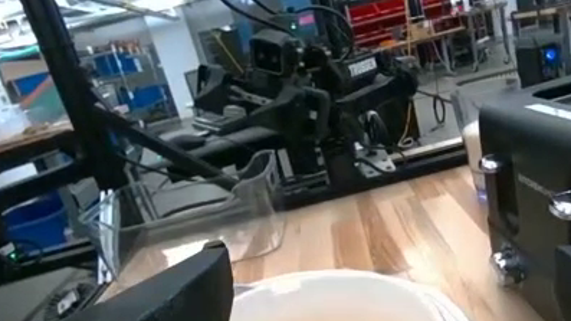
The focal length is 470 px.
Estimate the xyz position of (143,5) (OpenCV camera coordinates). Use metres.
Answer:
(-1.409, -1.564, 5.043)

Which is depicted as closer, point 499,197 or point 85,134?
point 499,197

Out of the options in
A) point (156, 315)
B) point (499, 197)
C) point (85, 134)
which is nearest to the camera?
point (156, 315)

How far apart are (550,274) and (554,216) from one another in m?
0.05

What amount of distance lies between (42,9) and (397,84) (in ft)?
1.96

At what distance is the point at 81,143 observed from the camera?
0.82 m

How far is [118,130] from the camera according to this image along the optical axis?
82.2cm

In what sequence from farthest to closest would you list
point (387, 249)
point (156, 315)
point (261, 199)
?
point (261, 199) > point (387, 249) > point (156, 315)

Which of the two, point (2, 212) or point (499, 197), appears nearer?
point (499, 197)

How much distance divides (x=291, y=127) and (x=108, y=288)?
1.149ft

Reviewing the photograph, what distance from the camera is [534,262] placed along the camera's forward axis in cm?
31.7

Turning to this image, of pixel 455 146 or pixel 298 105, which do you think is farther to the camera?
pixel 455 146

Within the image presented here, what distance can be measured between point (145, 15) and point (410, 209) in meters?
4.87

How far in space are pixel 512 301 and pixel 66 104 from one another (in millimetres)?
718

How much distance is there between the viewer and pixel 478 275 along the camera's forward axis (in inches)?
17.14

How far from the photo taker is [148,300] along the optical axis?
7.8 cm

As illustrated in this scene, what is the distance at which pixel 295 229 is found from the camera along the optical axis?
71.7cm

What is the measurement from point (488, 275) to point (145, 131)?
61.0cm

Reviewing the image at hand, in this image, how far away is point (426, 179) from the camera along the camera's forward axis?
0.78 metres

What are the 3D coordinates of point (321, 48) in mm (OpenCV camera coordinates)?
(58, -171, 722)

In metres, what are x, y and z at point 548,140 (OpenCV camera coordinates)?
(0.162, -0.013, 0.268)

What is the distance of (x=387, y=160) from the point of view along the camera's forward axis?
0.84 meters

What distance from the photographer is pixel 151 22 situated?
5029 millimetres
